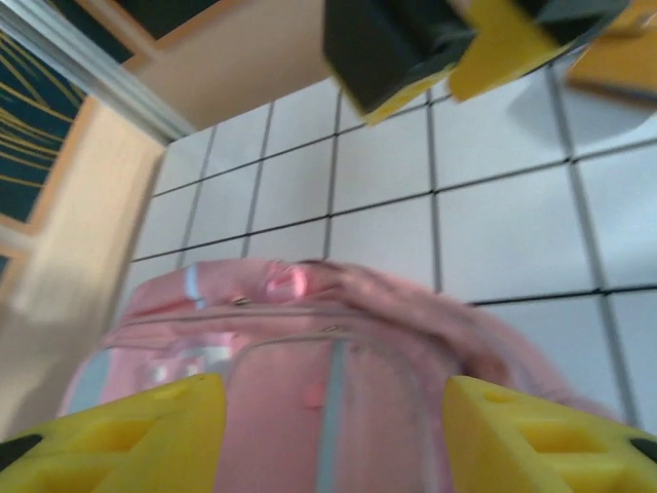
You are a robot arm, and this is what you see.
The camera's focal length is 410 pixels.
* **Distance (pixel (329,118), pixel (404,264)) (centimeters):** 21
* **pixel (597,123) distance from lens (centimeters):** 29
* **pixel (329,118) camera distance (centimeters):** 45
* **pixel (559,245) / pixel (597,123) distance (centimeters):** 10
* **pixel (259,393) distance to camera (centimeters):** 27
